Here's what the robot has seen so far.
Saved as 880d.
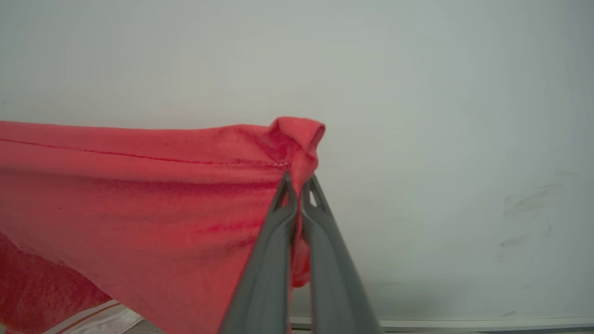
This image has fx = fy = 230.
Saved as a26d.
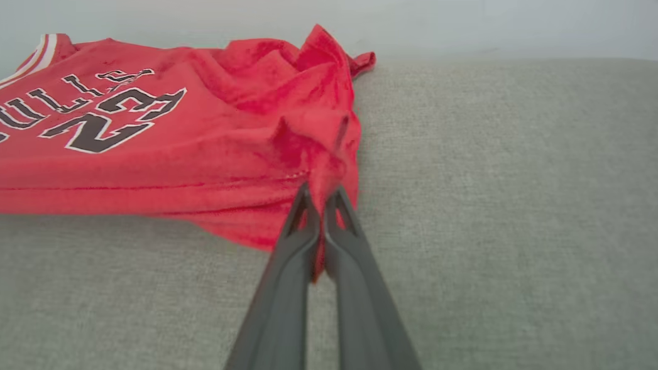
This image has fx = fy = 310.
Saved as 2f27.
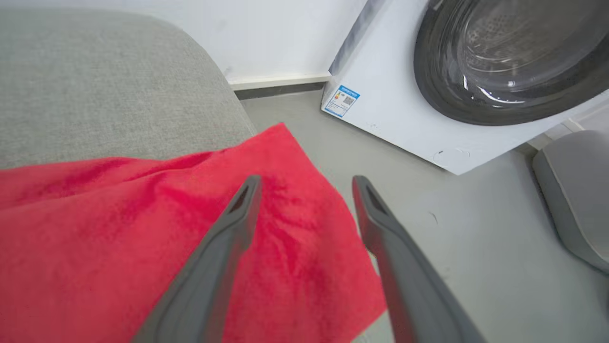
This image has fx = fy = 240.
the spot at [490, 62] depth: 0.48 meters
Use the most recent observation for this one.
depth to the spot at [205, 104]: 0.19 meters
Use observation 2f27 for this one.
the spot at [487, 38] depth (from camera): 0.45 meters
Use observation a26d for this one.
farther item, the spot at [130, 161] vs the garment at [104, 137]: the garment at [104, 137]
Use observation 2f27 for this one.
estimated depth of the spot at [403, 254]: 0.07 meters
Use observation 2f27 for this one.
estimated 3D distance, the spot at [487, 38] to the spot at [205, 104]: 0.56 meters
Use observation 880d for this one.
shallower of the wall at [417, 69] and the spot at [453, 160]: the wall at [417, 69]
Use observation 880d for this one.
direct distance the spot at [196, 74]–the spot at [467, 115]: 0.31 meters
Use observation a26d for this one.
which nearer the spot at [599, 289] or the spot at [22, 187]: the spot at [599, 289]
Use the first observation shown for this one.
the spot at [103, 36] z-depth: 0.23 meters
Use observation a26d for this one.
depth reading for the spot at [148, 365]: 0.13 meters
